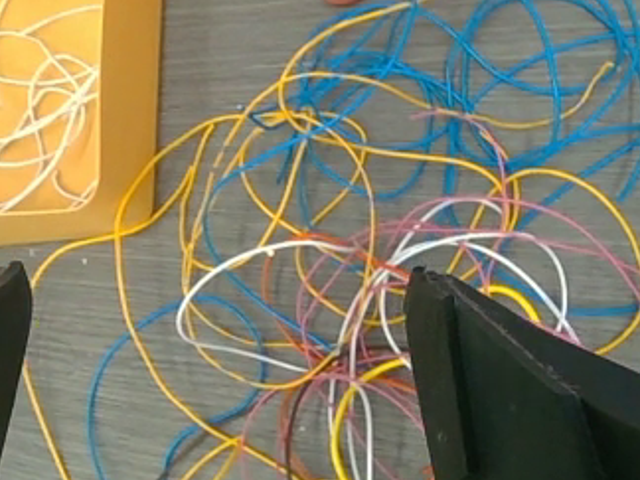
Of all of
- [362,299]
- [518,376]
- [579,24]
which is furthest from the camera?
[579,24]

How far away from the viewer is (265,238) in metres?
0.358

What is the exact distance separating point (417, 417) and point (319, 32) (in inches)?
7.51

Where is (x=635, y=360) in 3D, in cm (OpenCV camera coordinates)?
(12.2, 4.7, 32.0)

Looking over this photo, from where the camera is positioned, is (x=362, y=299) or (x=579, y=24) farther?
(x=579, y=24)

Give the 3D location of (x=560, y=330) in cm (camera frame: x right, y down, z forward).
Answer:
(9.5, 3.6, 32.5)

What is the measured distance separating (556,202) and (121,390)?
219 mm

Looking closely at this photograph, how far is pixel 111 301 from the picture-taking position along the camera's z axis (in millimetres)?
387

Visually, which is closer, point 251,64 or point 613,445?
point 613,445

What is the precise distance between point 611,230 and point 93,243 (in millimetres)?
246

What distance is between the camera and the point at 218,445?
0.357 metres

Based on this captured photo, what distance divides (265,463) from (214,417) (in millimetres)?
32

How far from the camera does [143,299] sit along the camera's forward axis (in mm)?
382

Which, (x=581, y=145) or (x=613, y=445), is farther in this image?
(x=581, y=145)

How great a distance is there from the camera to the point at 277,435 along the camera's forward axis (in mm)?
351

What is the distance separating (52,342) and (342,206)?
166mm

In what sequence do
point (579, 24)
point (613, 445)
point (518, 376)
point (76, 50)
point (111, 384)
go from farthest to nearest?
point (76, 50)
point (111, 384)
point (579, 24)
point (518, 376)
point (613, 445)

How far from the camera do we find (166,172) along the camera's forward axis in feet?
1.290

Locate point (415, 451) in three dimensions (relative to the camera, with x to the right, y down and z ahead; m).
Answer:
(0.039, 0.088, 0.332)

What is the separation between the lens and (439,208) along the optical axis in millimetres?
329

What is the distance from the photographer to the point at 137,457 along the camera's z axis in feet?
1.201

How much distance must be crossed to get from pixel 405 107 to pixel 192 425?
179 mm

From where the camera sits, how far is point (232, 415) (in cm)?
35.7
